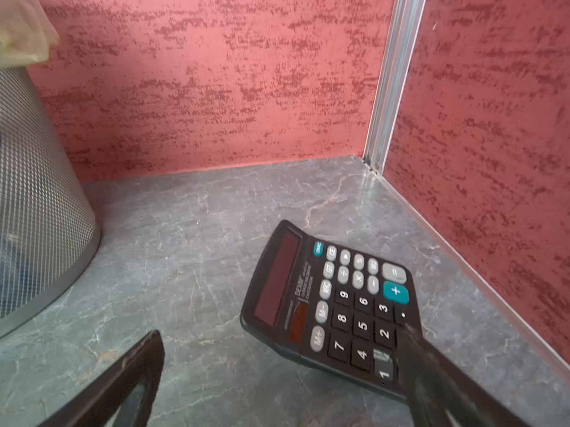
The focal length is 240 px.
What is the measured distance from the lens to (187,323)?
21.9 centimetres

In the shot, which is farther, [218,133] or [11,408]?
[218,133]

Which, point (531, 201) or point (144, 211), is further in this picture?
point (144, 211)

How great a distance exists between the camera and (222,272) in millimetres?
263

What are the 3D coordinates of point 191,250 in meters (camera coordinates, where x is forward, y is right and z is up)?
(0.286, -0.113, -0.041)

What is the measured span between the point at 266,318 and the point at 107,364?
0.445 ft

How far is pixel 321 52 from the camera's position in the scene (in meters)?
0.389

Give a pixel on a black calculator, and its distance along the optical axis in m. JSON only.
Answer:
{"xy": [331, 306], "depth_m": 0.208}

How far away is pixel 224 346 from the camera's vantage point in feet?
0.675

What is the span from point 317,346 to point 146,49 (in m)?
0.418

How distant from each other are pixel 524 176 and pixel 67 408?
1.226 feet

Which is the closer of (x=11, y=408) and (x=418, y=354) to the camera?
(x=418, y=354)

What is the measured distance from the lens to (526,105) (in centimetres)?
24.9

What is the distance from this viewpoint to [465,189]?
329 mm

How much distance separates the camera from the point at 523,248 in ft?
0.885

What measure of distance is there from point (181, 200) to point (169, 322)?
0.621ft

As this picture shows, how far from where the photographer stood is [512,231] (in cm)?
27.9

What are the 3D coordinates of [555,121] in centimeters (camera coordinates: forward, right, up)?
(22.8, 24.9, 7.9)
